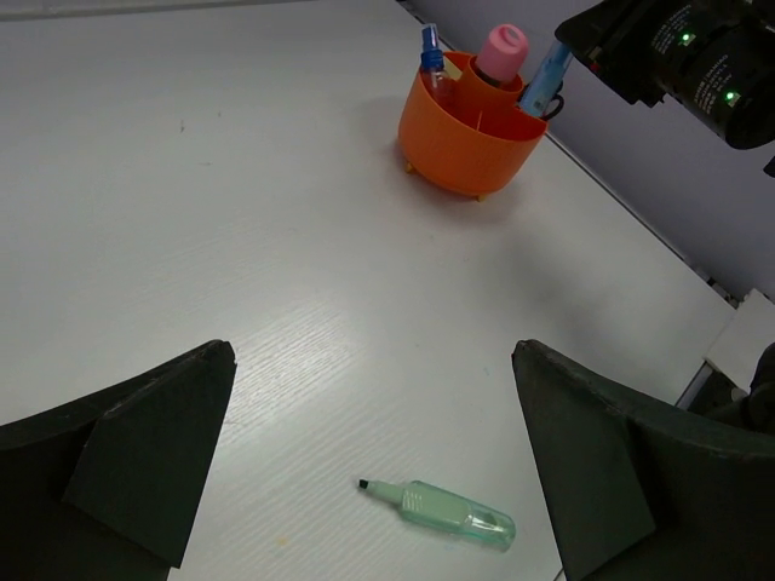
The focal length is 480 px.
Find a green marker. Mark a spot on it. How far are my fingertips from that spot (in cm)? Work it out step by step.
Where the fingertips would meet: pixel (372, 349), depth ≈ 14.9 cm
Green marker: pixel (442, 510), depth ≈ 32.9 cm
Forward = object depth − fingertip depth = 32.9 − 14.9 = 18.0 cm
Right of the fingertips ≈ 4.2 cm
Down from the fingertips ≈ 13.2 cm
Distance = √(forward² + right² + down²) = √(18.0² + 4.2² + 13.2²) = 22.7 cm
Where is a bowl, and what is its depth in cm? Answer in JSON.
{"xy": [466, 126], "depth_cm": 44.4}
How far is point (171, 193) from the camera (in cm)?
41.1
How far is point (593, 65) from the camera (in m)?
0.354
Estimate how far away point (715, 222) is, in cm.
61.9
